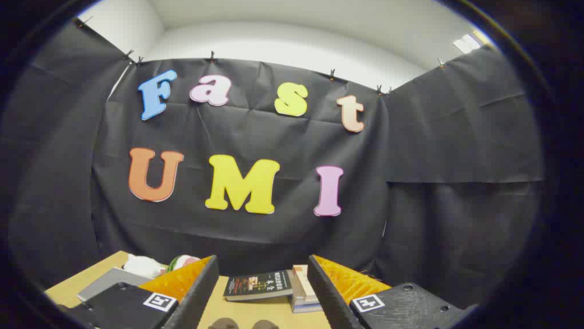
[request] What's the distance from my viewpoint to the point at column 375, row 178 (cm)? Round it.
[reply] In this image, the depth of the point at column 375, row 178 is roughly 105 cm.
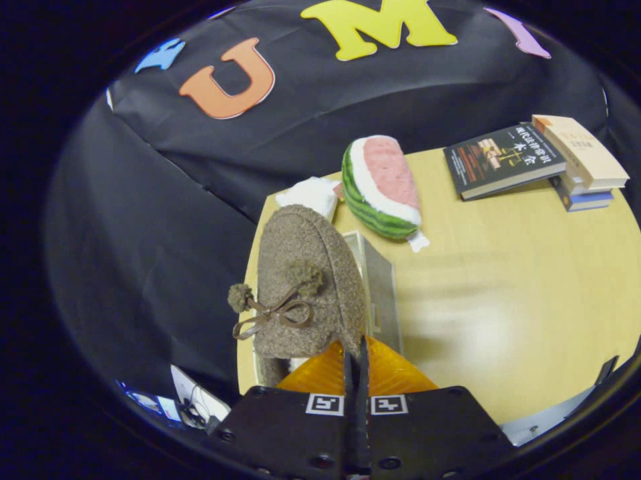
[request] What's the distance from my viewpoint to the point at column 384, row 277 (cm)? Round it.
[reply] In this image, the depth of the point at column 384, row 277 is roughly 35 cm.
